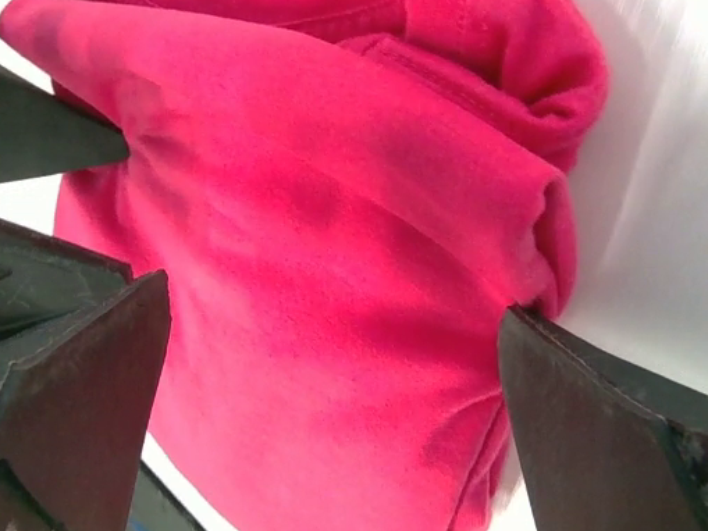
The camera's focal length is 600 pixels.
Q1. Locate the shirt and estimate the distance from the camera (mm).
A1. (330, 245), 175mm

